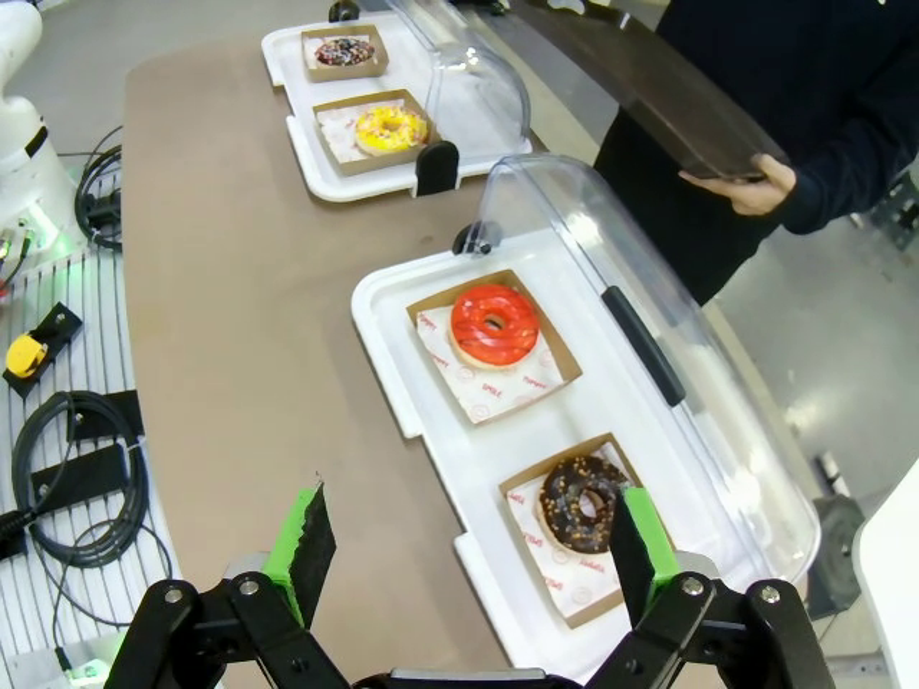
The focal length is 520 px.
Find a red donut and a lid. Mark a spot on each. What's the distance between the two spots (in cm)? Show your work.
Red donut: pixel (493, 319), depth ≈ 52.1 cm
Lid: pixel (540, 193), depth ≈ 40.9 cm
Offset in the image plane ≈ 10.2 cm
Depth offset = 52.1 − 40.9 = 11.2 cm
Straight-line distance = √(offset in the image plane² + depth offset²) = √(10.2² + 11.2²) = 15.1 cm
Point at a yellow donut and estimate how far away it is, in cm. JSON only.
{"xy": [388, 129], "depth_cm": 64.0}
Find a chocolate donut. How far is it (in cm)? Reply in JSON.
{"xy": [589, 477], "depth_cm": 45.4}
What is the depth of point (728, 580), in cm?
44.9
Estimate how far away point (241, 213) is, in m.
0.580
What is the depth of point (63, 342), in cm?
60.2
